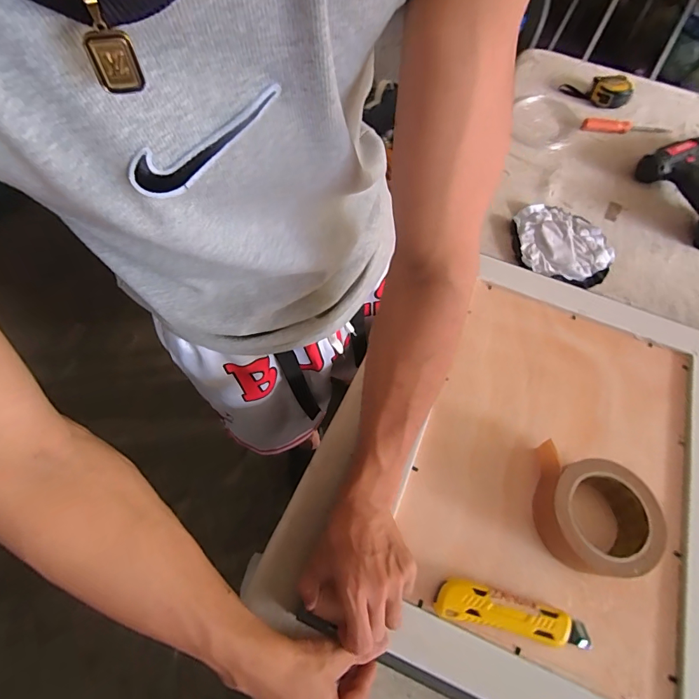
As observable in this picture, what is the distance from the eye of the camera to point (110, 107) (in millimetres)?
155

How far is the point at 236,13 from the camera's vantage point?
14.7 centimetres

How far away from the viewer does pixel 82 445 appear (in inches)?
10.20

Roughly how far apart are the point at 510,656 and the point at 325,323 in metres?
0.366

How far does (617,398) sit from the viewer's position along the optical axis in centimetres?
50.3

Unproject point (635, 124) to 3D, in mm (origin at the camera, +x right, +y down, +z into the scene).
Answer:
(582, -459, 811)

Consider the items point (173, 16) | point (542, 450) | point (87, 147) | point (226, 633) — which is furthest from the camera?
point (542, 450)

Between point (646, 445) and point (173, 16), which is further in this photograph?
point (646, 445)

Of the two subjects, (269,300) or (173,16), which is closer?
(173,16)

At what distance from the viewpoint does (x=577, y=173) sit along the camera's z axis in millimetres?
740

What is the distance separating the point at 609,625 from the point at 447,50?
0.510 metres

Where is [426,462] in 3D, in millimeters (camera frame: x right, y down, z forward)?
(89, 131, 458)

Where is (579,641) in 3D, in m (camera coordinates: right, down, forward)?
(0.220, 0.280, 0.381)

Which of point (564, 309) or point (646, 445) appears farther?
point (564, 309)

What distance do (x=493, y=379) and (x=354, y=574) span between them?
0.937 feet

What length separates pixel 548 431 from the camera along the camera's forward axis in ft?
1.557

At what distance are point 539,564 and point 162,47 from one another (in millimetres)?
504

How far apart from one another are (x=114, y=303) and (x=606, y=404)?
1.417 m

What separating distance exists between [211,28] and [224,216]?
0.362 ft

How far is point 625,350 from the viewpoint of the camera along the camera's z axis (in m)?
0.536

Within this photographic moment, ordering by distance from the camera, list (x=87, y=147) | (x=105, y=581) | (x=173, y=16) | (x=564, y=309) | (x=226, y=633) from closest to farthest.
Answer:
(x=173, y=16), (x=87, y=147), (x=105, y=581), (x=226, y=633), (x=564, y=309)

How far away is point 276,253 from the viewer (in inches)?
11.78

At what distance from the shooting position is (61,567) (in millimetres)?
234
